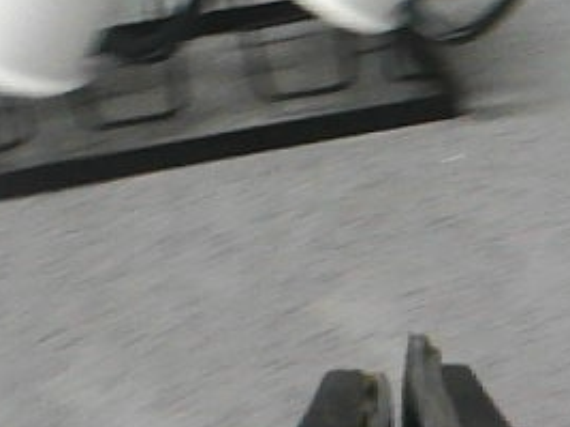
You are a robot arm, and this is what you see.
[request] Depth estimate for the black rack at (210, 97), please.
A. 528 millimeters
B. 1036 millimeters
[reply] A.
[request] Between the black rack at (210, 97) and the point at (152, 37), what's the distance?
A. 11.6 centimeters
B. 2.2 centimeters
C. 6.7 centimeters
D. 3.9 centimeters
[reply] C.
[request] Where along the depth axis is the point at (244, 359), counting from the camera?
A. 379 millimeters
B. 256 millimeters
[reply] A.
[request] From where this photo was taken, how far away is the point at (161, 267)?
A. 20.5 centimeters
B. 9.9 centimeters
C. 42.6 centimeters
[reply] C.
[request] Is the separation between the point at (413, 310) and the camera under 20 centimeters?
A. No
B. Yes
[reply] A.
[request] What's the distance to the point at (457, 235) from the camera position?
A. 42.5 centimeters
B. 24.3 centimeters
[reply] A.
